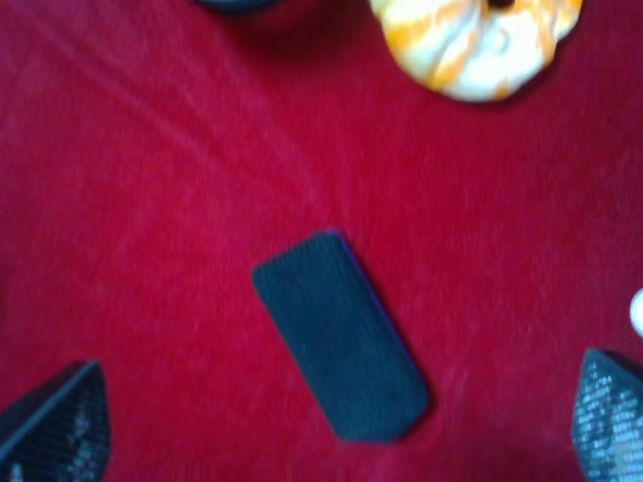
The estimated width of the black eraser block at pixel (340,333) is 55 mm.
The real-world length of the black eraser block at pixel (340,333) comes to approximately 117 mm.
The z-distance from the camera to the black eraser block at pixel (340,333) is 318 mm.
